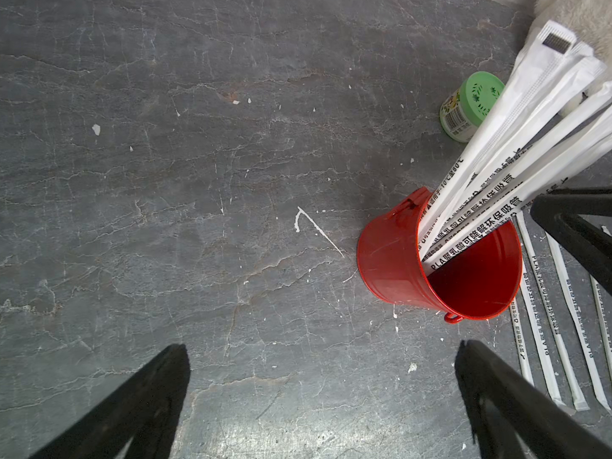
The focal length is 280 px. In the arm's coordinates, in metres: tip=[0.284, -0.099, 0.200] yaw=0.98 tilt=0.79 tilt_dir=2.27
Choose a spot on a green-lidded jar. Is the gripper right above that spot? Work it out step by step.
Green-lidded jar: at (466, 106)
Where the gripper would land: (270, 316)
Error right in the image: about 0.209 m
Error up in the image: about 0.215 m
Image right, in the arm's axes = (cos(yaw), sin(yaw)) = (cos(0.98), sin(0.98)) = (0.557, 0.830)
Image up, in the arm's axes = (-sin(yaw), cos(yaw)) = (-0.830, 0.557)
Move = error right * image right + error up * image up = 0.209 * (0.557, 0.830) + 0.215 * (-0.830, 0.557) = (-0.062, 0.293) m
Goal = tip + move = (0.284, -0.099) + (-0.062, 0.293) = (0.222, 0.194) m
Distance to move = sqrt((-0.062)^2 + 0.293^2) = 0.299 m
Lined up (within 0.02 m)? 0.299 >= 0.02, so no
